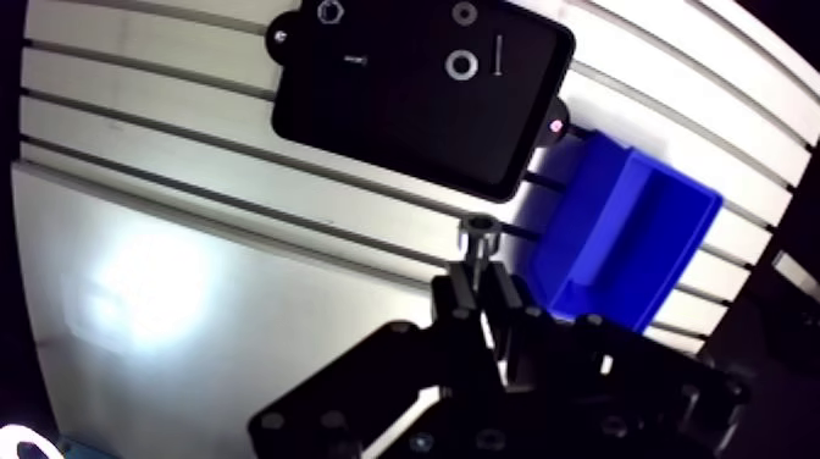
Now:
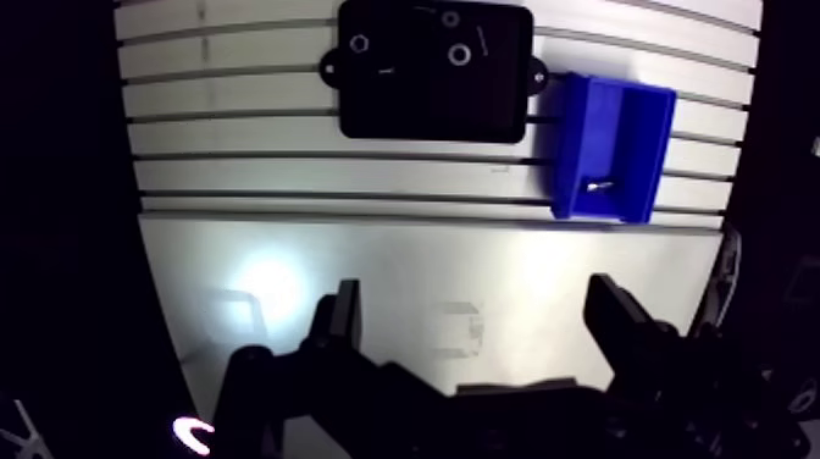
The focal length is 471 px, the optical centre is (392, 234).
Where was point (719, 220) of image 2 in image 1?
[698, 344]
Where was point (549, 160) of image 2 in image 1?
[534, 233]
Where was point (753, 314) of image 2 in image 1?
hidden
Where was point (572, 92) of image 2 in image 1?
[594, 157]
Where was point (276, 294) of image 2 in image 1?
[150, 305]
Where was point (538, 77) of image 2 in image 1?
[555, 125]
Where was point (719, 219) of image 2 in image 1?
[699, 343]
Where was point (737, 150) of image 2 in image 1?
[745, 273]
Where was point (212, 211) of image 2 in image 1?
[95, 184]
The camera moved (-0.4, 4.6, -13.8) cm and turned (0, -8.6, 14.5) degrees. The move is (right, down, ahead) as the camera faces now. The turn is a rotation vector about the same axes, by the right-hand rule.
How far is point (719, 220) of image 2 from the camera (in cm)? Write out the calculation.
Same point in image 1: (698, 344)
Lens distortion: too large to triangulate
Depth ≈ 53.1 cm
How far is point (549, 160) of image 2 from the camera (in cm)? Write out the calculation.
Same point in image 1: (534, 233)
Lens distortion: too large to triangulate
Depth ≈ 51.9 cm
